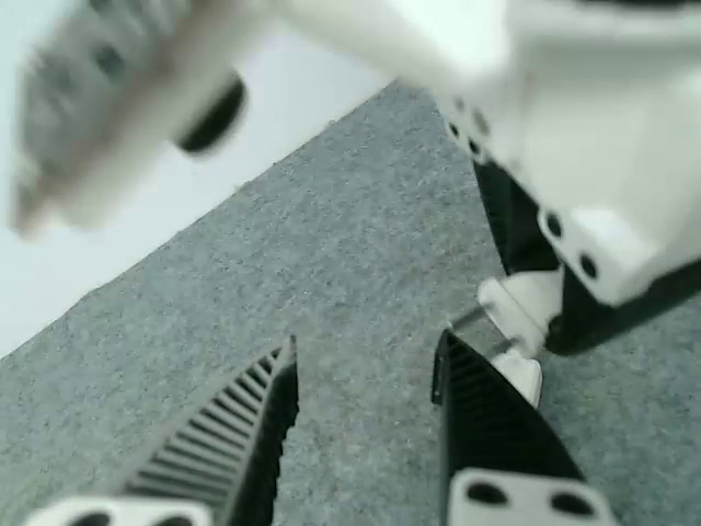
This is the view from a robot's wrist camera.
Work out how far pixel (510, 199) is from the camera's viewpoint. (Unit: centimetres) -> 13.5 cm
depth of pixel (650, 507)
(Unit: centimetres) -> 21.8 cm
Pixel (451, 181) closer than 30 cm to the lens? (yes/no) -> No
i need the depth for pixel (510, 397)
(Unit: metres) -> 0.100 m
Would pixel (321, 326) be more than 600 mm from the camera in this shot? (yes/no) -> No
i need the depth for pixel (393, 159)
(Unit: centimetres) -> 45.8 cm
